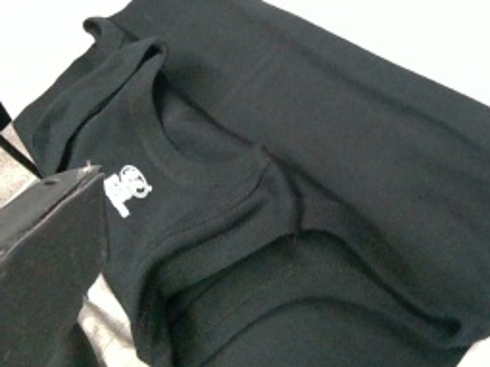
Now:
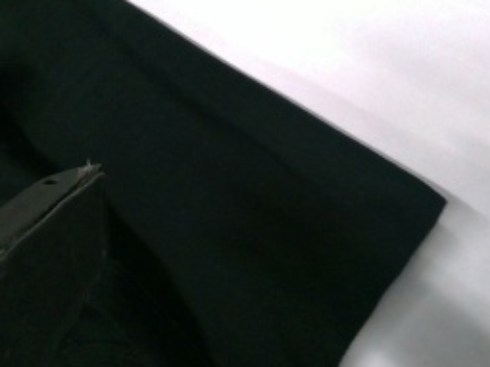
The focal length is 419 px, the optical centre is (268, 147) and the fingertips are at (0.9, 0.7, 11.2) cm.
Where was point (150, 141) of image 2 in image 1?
[332, 121]
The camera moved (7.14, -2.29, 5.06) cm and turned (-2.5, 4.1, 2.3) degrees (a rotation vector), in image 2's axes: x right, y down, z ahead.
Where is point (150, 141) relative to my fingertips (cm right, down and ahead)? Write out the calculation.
In image 1: (332, 121)
Lens distortion: small
Corrected for the turn = (332, 121) rotated by (2.5, -4.1, -2.3) degrees = (300, 101)
Parallax in x = 300 - 150 = 150 px
Pixels from centre = 300 - 268 = 32 px
Depth = (focal length · move right - pixels from centre · move ahead) / parallax = (419 · 7.14 - 32 · 5.06) / 150 = (2991.66 - 161.92) / 150 = 2829.74 / 150 = 18.9 cm
Right of the camera = (x - centre x) · depth / focal length = (150 - 268) · 18.9 / 419 = -5.3 cm
Down from the camera = (y - centre y) · depth / focal length = (141 - 147) · 18.9 / 419 = -0.3 cm
From the fingertips = (right, down, depth) - fingertips = (-5.3, -0.3, 18.9) - (0.9, 0.7, 11.2) = (-6.2, -1.0, 7.7) cm
Between the fingers? no
